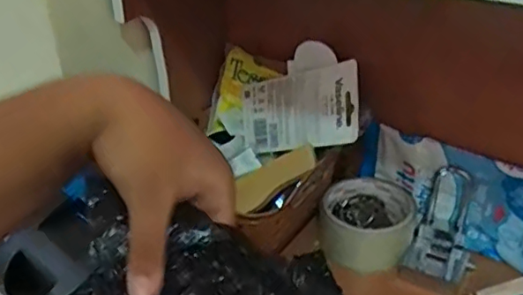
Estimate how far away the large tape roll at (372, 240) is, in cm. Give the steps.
Opposite edges: (319, 225), (416, 225)
Real span ≈ 9.4 cm
Apparent span = 416 - 319 = 97 px
Focal length ≈ 580 px
Distance = focal length · real span / apparent span = 580 · 9.4 / 97 = 56.2 cm
